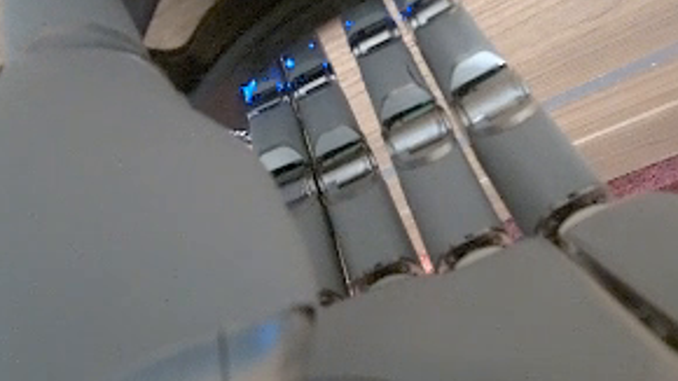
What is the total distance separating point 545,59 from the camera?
20.8 centimetres

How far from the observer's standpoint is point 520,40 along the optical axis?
0.625 ft

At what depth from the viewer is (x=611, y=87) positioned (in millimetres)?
252

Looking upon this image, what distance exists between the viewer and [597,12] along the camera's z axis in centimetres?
19.1

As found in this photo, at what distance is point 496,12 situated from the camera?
172 millimetres

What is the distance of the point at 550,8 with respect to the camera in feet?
0.588

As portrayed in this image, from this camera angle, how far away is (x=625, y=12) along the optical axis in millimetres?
197

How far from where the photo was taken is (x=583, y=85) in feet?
0.787
